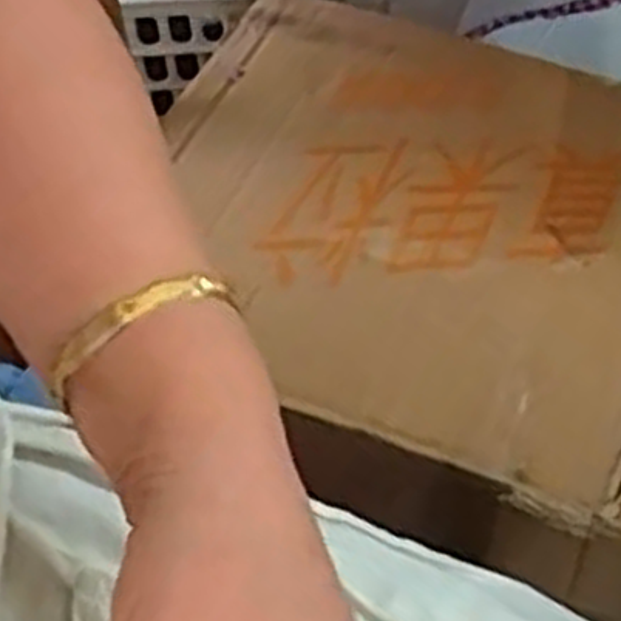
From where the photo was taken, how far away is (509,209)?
678mm

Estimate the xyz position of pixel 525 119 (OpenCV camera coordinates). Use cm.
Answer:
(14.2, -12.6, 72.3)

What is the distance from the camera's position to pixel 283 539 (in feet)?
0.987

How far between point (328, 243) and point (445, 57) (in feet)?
0.593

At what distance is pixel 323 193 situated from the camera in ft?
2.299

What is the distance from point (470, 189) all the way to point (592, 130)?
0.099 m

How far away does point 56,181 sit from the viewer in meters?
0.347

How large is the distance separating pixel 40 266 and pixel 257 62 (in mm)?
473

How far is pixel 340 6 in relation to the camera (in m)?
0.804

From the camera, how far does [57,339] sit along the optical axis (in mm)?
336

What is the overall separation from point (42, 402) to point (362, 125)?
318 mm

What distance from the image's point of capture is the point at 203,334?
0.328 m

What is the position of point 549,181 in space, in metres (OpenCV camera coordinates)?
(0.149, -0.080, 0.686)

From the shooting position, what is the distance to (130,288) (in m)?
0.335

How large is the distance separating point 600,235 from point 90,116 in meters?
0.384

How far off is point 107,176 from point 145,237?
0.076 ft

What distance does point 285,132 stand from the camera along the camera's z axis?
28.88 inches

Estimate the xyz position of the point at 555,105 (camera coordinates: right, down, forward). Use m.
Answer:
(0.165, -0.137, 0.732)
